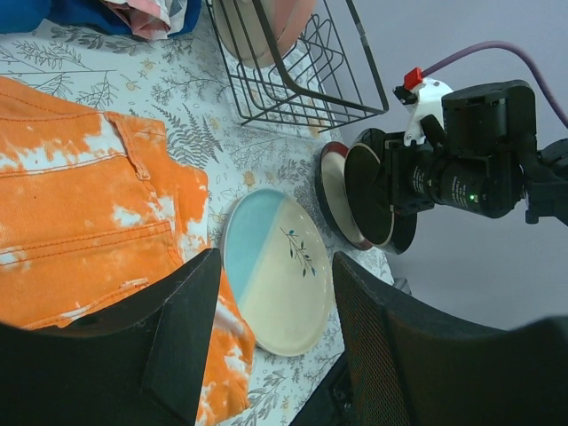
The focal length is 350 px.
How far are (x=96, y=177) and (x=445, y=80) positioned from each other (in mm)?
627

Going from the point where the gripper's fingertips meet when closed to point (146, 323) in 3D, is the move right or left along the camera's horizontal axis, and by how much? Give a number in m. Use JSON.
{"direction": "left", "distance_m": 0.026}

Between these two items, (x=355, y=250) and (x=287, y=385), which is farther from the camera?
(x=355, y=250)

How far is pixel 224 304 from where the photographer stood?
333mm

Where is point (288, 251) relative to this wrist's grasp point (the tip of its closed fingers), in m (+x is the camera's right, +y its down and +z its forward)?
(0.017, 0.029, 0.311)

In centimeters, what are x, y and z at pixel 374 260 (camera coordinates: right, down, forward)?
(19.2, 8.7, 68.3)

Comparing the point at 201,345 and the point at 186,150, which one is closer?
the point at 201,345

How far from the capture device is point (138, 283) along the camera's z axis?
0.853 ft

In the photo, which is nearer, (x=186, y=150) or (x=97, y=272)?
(x=97, y=272)

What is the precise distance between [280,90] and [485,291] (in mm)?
554

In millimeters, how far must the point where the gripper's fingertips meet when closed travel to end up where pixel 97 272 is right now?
154

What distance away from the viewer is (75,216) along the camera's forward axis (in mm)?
236

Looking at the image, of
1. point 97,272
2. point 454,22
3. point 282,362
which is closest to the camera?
point 97,272

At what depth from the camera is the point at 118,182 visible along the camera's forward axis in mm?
261

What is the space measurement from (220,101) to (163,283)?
0.385 metres

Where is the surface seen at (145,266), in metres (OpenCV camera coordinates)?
(-0.102, 0.039, 0.269)

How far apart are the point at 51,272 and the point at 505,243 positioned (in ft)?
2.335

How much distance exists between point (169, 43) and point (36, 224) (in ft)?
0.921

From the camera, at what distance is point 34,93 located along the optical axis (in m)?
0.245

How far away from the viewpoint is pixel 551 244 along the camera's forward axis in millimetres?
604

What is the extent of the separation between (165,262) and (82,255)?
0.066 m

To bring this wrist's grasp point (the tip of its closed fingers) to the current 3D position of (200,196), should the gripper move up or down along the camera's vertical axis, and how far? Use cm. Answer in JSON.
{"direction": "up", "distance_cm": 3.7}

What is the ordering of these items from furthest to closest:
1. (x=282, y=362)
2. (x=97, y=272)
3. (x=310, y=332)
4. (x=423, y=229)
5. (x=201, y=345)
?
1. (x=423, y=229)
2. (x=310, y=332)
3. (x=282, y=362)
4. (x=97, y=272)
5. (x=201, y=345)

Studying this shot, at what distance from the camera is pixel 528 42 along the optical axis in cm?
56.2

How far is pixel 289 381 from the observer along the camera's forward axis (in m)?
0.407

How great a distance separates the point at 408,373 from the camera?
0.194 ft

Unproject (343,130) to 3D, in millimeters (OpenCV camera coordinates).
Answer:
(144, -183, 748)
